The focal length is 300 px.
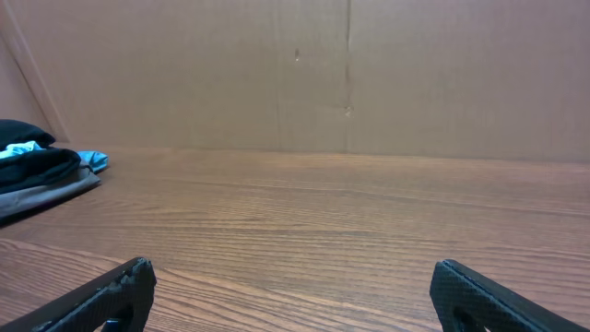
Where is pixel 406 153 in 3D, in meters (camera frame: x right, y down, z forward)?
(0.231, -0.023, 0.606)

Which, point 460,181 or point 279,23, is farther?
point 279,23

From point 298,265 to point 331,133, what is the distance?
34.2 centimetres

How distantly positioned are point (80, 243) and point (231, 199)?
22.6 cm

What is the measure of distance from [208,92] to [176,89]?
3.35 inches

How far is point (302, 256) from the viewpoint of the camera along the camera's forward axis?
37.0 centimetres

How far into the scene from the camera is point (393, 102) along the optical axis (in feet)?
1.880

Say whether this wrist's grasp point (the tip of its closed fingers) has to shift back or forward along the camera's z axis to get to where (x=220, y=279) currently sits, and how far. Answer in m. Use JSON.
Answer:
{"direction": "forward", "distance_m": 0.252}

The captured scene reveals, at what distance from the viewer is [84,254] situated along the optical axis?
0.406 metres

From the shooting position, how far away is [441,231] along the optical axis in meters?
0.390

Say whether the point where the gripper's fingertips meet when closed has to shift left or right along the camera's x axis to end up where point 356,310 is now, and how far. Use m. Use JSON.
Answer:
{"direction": "right", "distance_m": 0.064}

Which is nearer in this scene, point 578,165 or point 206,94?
point 578,165

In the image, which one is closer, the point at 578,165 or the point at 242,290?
the point at 242,290

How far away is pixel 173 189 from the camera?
558mm

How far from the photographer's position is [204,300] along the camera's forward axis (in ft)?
1.053

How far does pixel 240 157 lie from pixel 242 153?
1.9 centimetres

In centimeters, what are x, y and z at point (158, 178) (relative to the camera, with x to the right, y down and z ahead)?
(-27.5, 2.8, 61.0)

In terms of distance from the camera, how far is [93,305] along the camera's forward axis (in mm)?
67

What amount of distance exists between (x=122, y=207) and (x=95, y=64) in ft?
1.435

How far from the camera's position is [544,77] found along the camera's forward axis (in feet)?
1.599

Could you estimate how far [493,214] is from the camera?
41.2 centimetres

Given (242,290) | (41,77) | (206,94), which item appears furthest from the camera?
(41,77)

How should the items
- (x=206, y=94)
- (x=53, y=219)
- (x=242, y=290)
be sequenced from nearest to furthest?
(x=242, y=290)
(x=53, y=219)
(x=206, y=94)

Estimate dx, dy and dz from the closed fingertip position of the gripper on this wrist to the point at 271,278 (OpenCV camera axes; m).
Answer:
(-0.024, 0.095, 0.248)

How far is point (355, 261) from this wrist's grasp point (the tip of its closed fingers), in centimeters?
28.2

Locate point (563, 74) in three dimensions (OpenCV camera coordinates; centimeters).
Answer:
(43.8, -14.6, 47.8)

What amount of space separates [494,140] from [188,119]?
2.142ft
